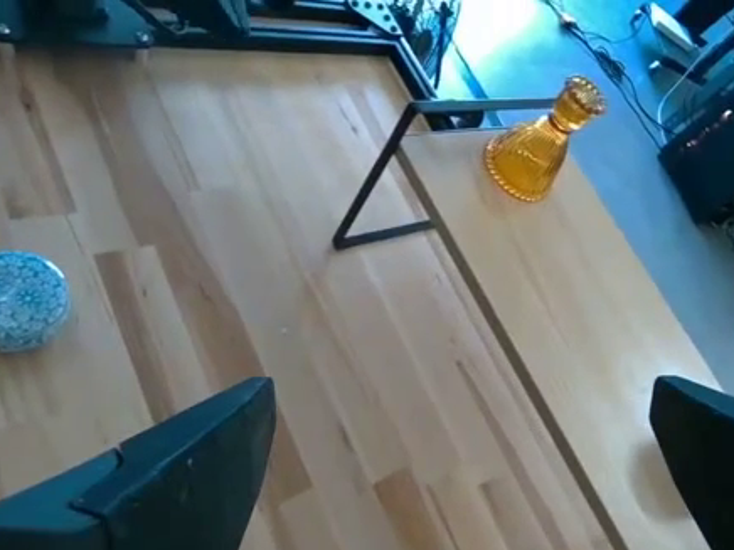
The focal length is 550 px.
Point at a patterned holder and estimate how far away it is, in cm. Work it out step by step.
Location: (10, 305)
Opposite edges: (9, 251), (9, 352)
Span in pixels = 352 - 251 = 101 px
Actual span: about 6.5 cm
Depth = focal length * actual span / span in pixels = 550 * 6.5 / 101 = 35.4 cm
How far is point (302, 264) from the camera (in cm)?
49.9
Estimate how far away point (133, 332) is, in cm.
40.1
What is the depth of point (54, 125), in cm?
44.4
